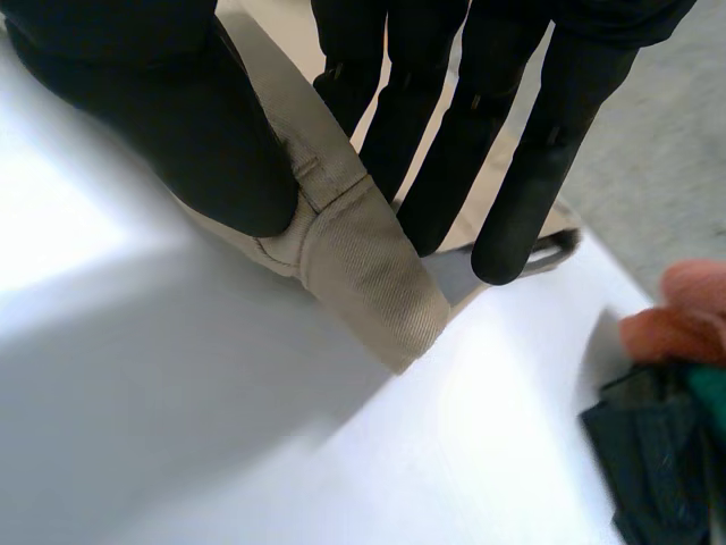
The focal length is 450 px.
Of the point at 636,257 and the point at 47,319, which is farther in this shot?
the point at 636,257

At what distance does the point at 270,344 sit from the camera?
0.553 feet

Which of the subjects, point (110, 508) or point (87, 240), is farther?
point (87, 240)

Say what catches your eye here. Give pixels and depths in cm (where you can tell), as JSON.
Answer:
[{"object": "thick stitched hem", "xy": [363, 261]}, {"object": "towel", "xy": [682, 318], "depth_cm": 28.1}]

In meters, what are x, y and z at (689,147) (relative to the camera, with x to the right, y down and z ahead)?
(0.378, -0.139, 0.506)

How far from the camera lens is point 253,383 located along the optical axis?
0.156 m

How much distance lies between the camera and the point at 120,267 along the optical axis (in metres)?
0.153

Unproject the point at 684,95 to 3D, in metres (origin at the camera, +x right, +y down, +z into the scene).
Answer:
(0.366, -0.194, 0.497)

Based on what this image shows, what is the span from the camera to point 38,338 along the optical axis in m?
0.126

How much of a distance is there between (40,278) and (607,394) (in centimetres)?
31.4

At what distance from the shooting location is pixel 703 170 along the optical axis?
1.657ft

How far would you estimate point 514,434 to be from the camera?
0.225 meters

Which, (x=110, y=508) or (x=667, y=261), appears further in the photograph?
(x=667, y=261)

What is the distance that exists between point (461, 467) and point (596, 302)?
0.948 ft

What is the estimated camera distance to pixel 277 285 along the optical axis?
187 mm

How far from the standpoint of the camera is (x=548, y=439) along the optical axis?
0.239 m

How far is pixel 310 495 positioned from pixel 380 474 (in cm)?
3.2

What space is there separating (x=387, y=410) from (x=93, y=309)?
0.114 meters
